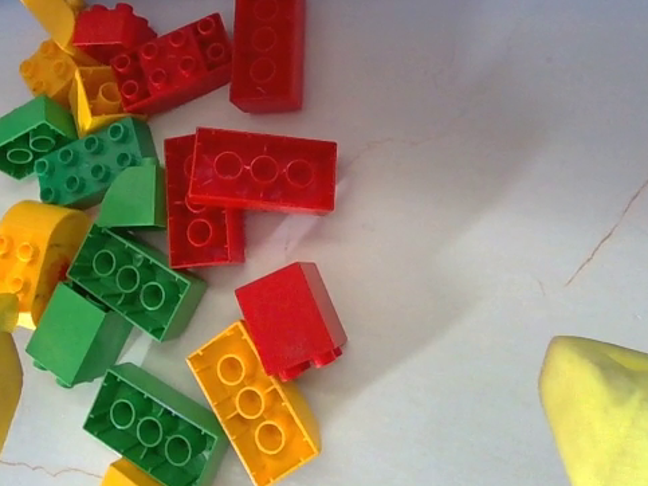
- Where along the depth axis is the yellow brick located at column 251, row 403, counting from the camera?
A) 0.37 m
B) 0.23 m
C) 0.60 m
- B) 0.23 m
- The yellow brick located at column 251, row 403: how wide?
A) 0.13 m
B) 0.04 m
C) 0.24 m
D) 0.07 m
- B) 0.04 m
- Kindly provide the distance between the yellow brick located at column 251, row 403 and the red brick located at column 290, row 320.
A) 0.02 m
B) 0.04 m
- B) 0.04 m
- How big is the yellow brick located at column 251, row 403 along its longest side?
A) 0.06 m
B) 0.04 m
- A) 0.06 m
